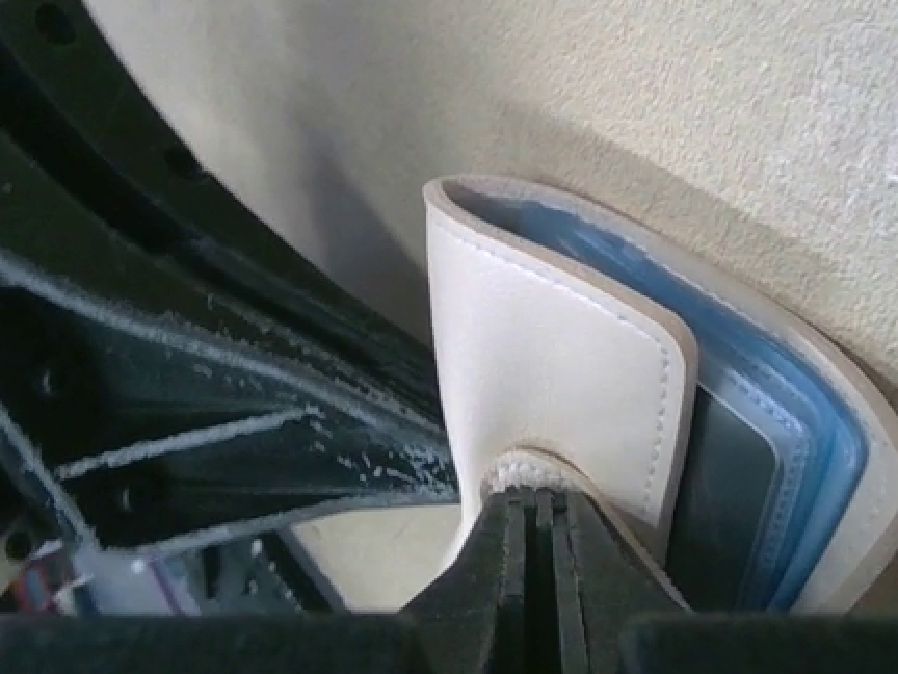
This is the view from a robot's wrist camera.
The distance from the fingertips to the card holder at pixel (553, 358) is 1 inch.
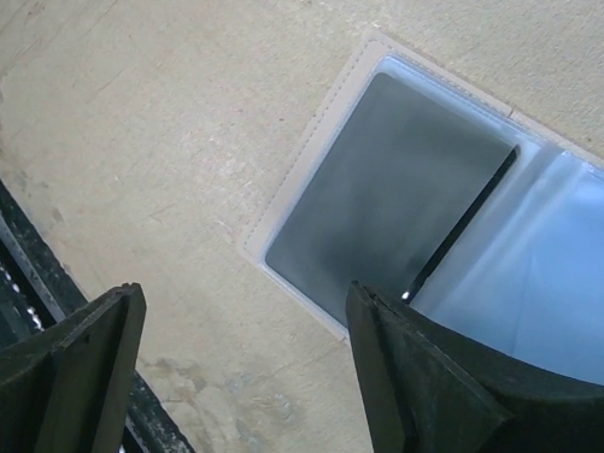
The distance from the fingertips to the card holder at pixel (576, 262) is 4 inches.
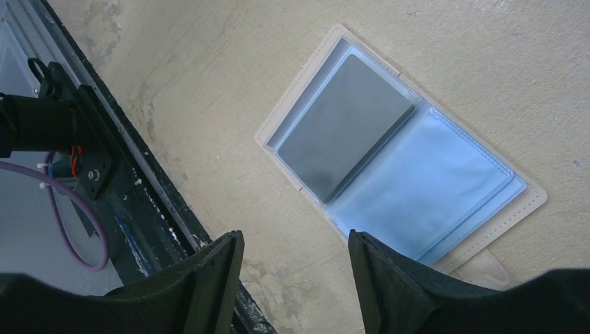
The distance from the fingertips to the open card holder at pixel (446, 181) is 3 inches.
